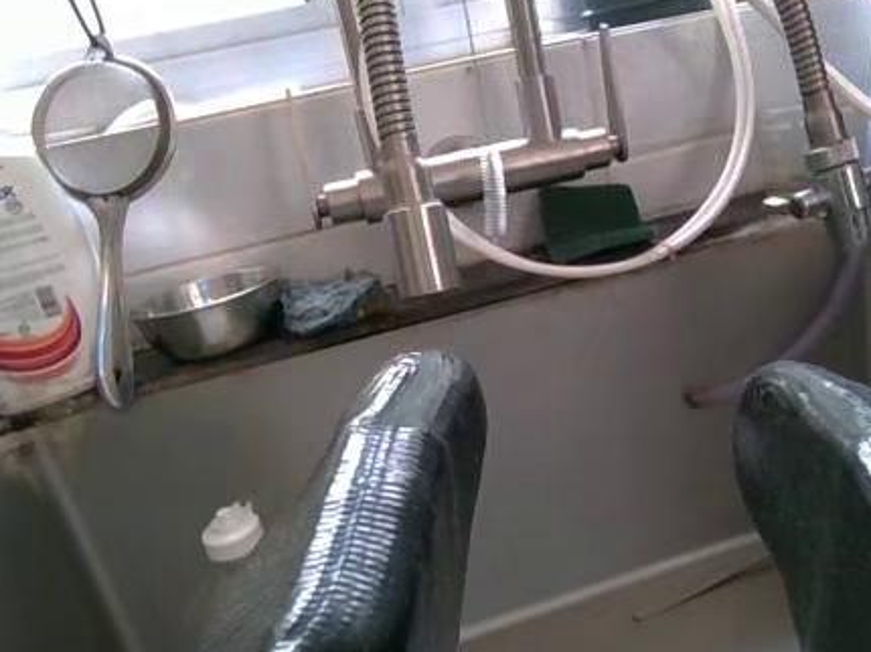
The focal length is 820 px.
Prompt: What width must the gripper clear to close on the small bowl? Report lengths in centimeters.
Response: About 7.5 cm

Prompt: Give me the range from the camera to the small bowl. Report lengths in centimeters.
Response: About 45.5 cm

